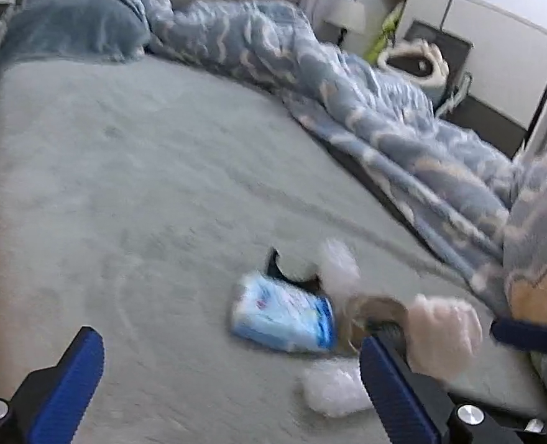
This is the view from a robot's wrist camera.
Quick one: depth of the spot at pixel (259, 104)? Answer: Approx. 822 mm
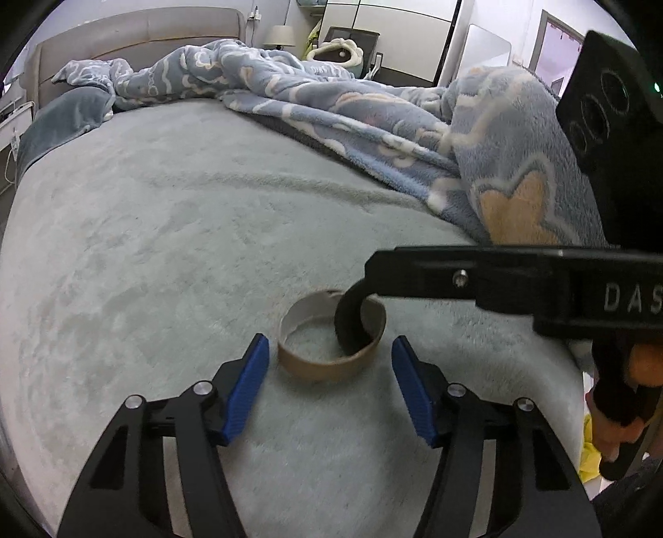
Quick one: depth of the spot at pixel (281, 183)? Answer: Approx. 231 mm
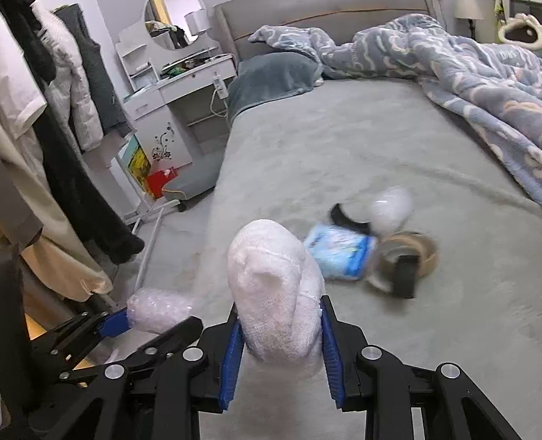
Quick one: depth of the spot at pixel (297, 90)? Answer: Approx. 892 mm
